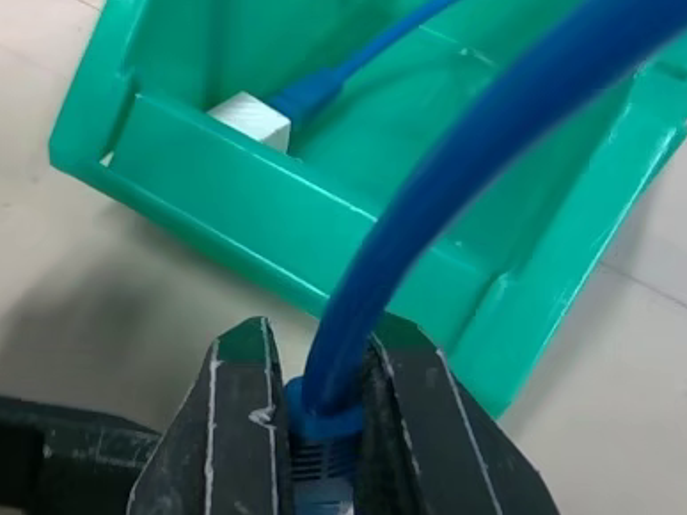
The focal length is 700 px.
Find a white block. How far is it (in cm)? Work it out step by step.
Pixel: (252, 116)
Opposite edges: (223, 103), (289, 136)
Size in pixels = sqrt((289 - 223)^2 + (136 - 103)^2) = 74 px
True size: about 1.9 cm
Distance = focal length * true size / size in pixels = 700 * 1.9 / 74 = 18.0 cm
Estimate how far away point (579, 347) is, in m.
0.176
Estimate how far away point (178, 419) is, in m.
0.072
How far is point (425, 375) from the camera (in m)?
0.074
